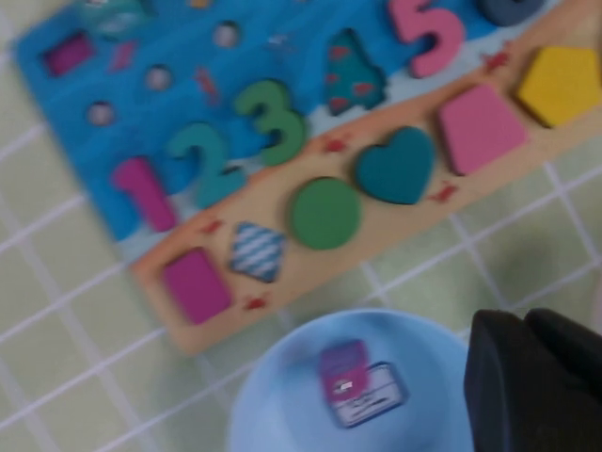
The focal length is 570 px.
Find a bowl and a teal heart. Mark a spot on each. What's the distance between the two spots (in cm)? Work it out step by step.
Bowl: at (410, 410), depth: about 28.3 cm
Teal heart: at (393, 171), depth: about 26.5 cm
Difference in the image plane: about 11.6 cm
Depth difference = 28.3 - 26.5 = 1.8 cm
Total distance = sqrt(difference in the image plane^2 + depth difference^2) = sqrt(11.6^2 + 1.8^2) = 11.7 cm
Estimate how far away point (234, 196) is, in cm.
27.9
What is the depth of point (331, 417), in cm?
28.8
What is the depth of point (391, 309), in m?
0.279
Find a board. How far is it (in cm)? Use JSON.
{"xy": [239, 99], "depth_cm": 26.9}
